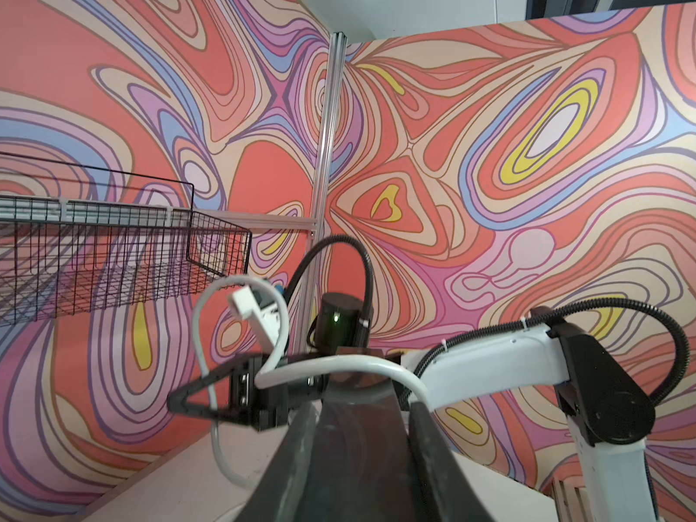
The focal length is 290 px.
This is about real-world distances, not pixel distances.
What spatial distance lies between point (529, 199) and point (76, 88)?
81.8 centimetres

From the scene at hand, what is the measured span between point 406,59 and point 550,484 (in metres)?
1.03

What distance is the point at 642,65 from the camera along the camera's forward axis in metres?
0.53

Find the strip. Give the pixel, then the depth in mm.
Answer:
(349, 364), 150 mm

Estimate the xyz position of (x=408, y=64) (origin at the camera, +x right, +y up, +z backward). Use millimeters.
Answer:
(157, 478, -743)

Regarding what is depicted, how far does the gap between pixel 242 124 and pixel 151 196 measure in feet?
0.80

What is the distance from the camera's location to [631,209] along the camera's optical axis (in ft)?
1.83

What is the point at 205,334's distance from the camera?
668 mm

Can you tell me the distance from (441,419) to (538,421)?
0.23 metres

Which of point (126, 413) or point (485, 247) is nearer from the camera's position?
point (126, 413)

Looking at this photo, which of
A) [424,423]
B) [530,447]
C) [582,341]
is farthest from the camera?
[530,447]

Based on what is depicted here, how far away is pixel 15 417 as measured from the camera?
41.9 centimetres

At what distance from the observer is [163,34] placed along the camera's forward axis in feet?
1.60

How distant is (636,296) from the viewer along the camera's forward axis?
56.8 cm

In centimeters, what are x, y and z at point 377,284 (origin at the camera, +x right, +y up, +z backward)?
(8.5, -6.1, -83.1)

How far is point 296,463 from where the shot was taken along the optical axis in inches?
2.79

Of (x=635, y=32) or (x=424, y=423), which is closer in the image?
(x=424, y=423)

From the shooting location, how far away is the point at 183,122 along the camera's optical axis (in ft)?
1.78
